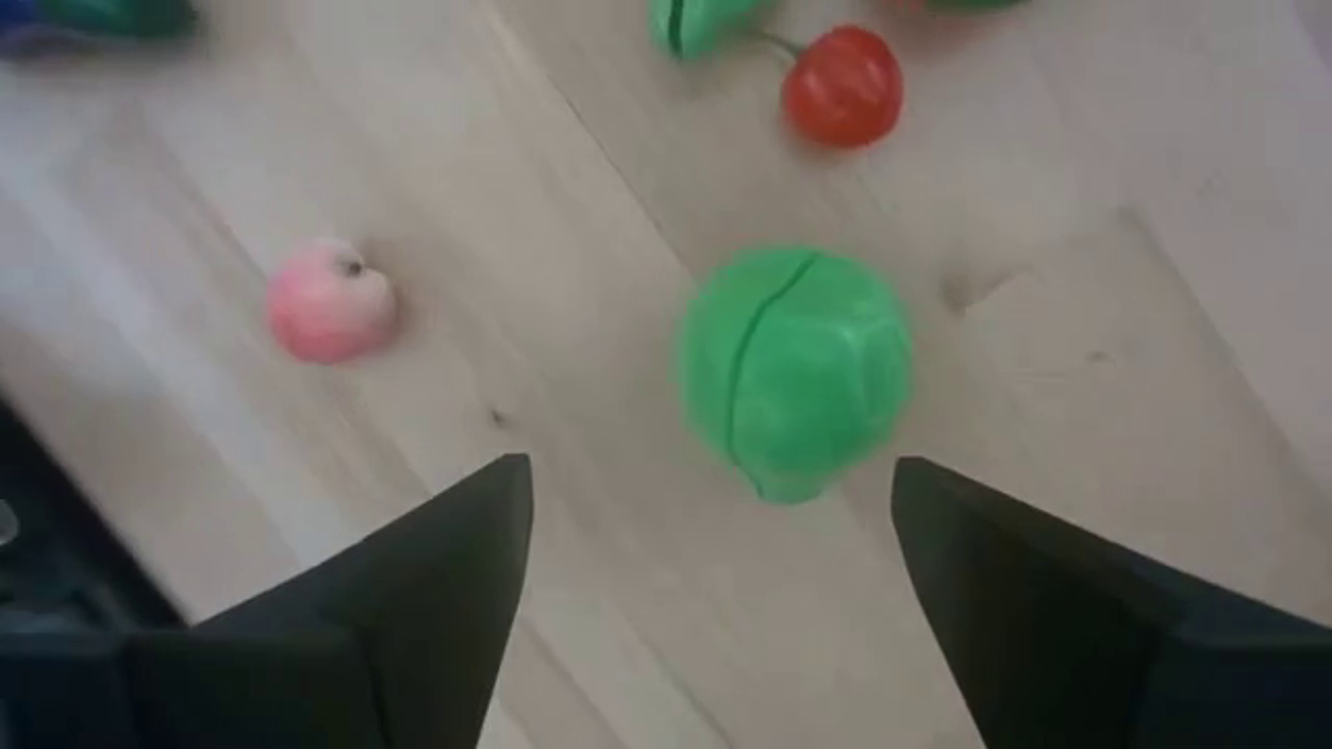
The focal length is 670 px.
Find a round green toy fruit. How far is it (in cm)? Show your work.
Pixel: (793, 333)
Opposite edges: (710, 443), (879, 280)
Apparent span = sqrt((879 - 710)^2 + (443 - 280)^2) = 235 px
Physical span ≈ 4.8 cm
Depth = focal length * physical span / apparent span = 670 * 4.8 / 235 = 13.7 cm
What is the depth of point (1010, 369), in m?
0.167
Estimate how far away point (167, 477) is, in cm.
20.7
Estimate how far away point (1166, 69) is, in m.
0.151
